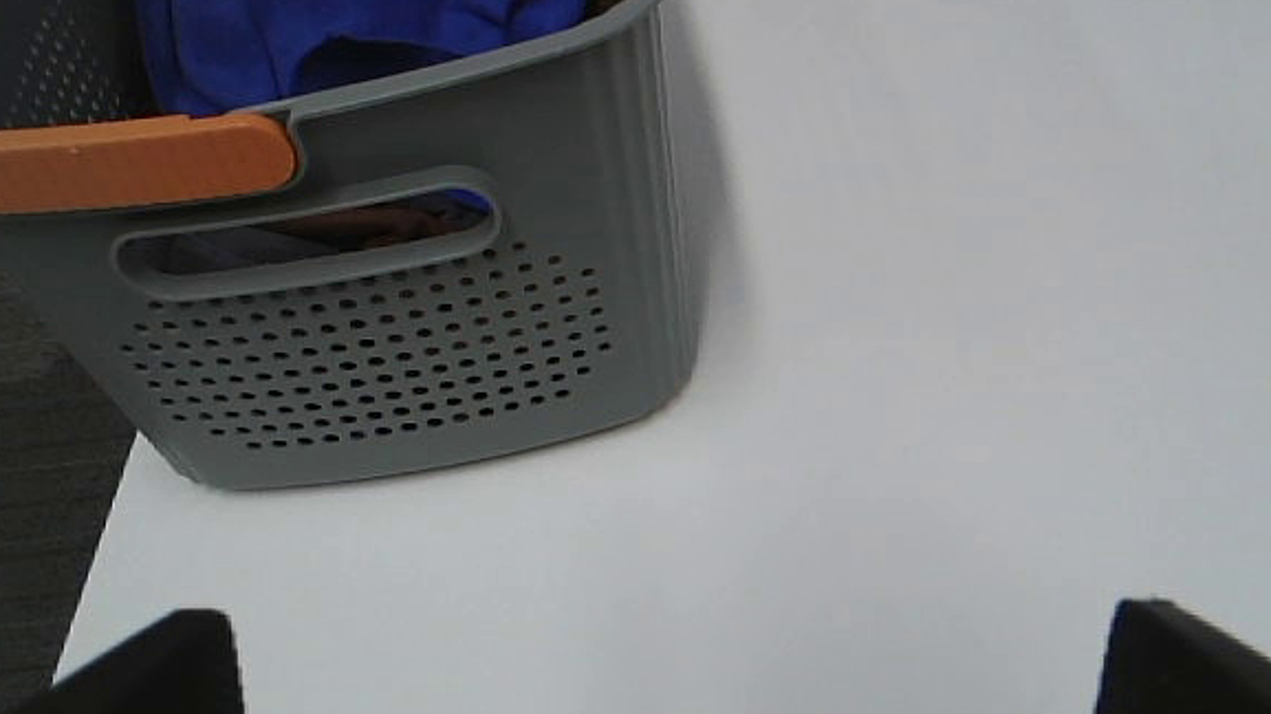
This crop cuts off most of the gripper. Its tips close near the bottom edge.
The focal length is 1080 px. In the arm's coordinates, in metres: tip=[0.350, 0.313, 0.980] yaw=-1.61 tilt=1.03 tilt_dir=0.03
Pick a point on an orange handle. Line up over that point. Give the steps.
Orange handle: pixel (137, 157)
Spot straight below the gripper: below the picture
Error right in the picture ≈ -0.156 m
Error up in the picture ≈ 0.193 m
Picture right, in the arm's axes = (cos(yaw), sin(yaw)) = (cos(-1.61), sin(-1.61)) = (-0.039, -0.999)
Picture up, in the arm's axes = (-sin(yaw), cos(yaw)) = (0.999, -0.039)
Move = error right · picture right + error up · picture up = -0.156 · (-0.039, -0.999) + 0.193 · (0.999, -0.039) = (0.199, 0.148) m
New position = tip + move = (0.350, 0.313) + (0.199, 0.148) = (0.549, 0.461) m
Distance to move = √(0.199² + 0.148²) = 0.248 m
Already lined up (within 0.02 m)? 0.248 ≥ 0.02, so no
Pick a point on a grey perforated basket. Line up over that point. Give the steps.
Grey perforated basket: pixel (413, 336)
Spot straight below the gripper: below the picture
Error right in the picture ≈ -0.107 m
Error up in the picture ≈ 0.208 m
Picture right, in the arm's axes = (cos(yaw), sin(yaw)) = (cos(-1.61), sin(-1.61)) = (-0.039, -0.999)
Picture up, in the arm's axes = (-sin(yaw), cos(yaw)) = (0.999, -0.039)
Move = error right · picture right + error up · picture up = -0.107 · (-0.039, -0.999) + 0.208 · (0.999, -0.039) = (0.212, 0.099) m
New position = tip + move = (0.350, 0.313) + (0.212, 0.099) = (0.562, 0.412) m
Distance to move = √(0.212² + 0.099²) = 0.234 m
Already lined up (within 0.02 m)? 0.234 ≥ 0.02, so no
